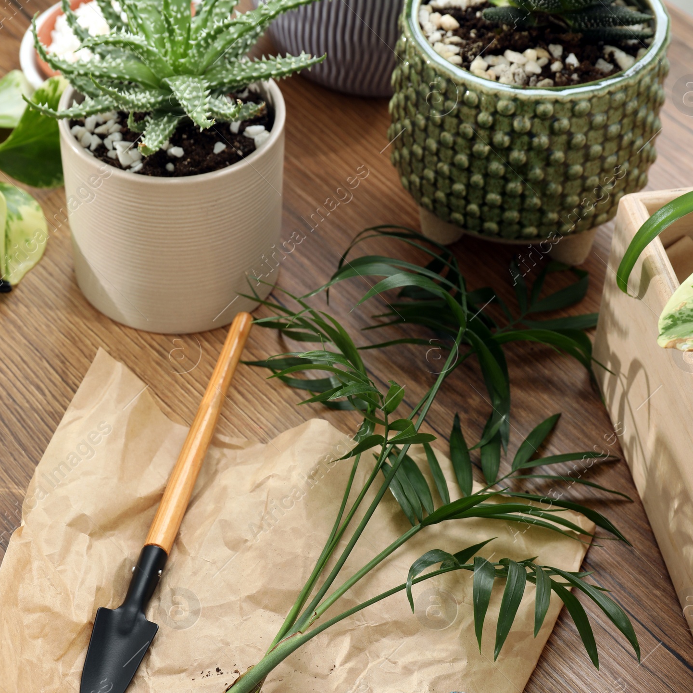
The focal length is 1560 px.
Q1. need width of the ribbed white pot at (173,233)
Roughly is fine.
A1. 10 centimeters

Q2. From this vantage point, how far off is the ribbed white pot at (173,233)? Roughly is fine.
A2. Approximately 74 centimeters.

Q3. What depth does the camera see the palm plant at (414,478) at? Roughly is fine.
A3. Somewhere near 72 centimeters.

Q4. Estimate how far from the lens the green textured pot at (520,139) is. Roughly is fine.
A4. The green textured pot at (520,139) sits about 73 centimeters away.

